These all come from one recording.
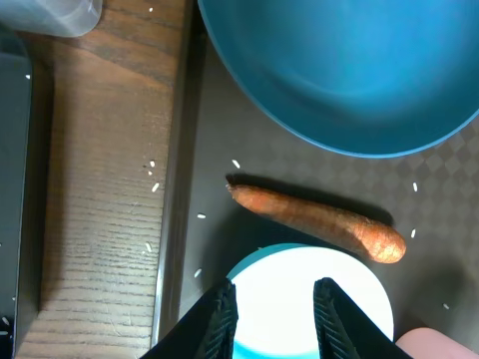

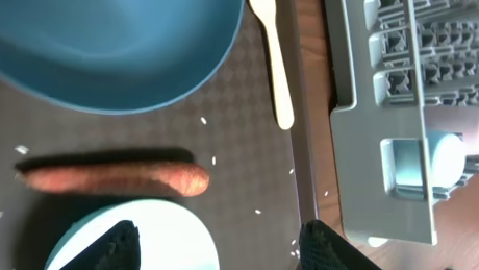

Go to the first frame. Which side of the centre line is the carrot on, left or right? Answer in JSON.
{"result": "right"}
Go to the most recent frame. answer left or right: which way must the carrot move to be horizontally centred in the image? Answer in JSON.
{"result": "right"}
